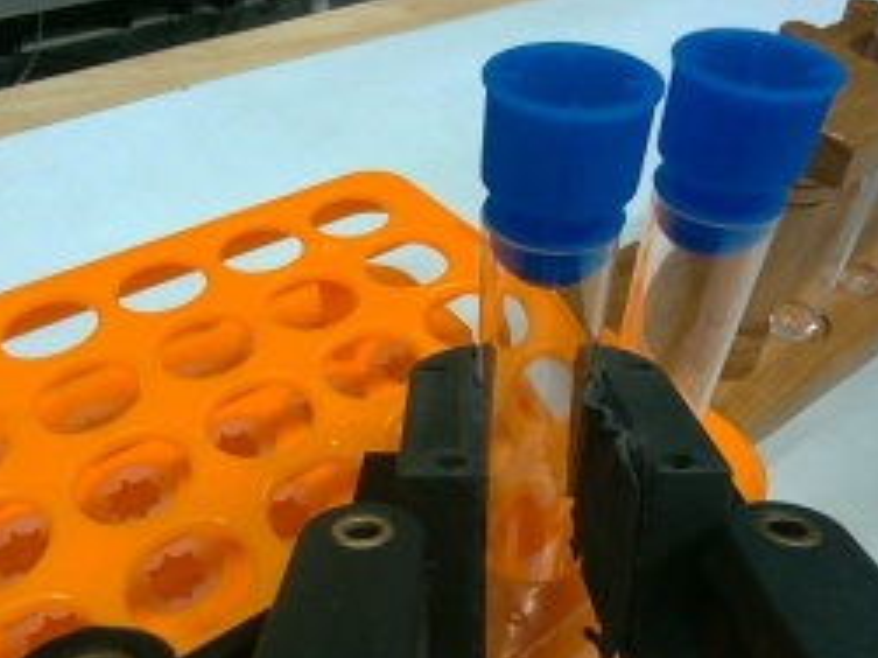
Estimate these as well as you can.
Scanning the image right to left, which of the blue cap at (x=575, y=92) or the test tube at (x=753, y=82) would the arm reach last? the blue cap
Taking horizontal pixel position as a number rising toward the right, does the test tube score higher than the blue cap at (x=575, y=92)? yes
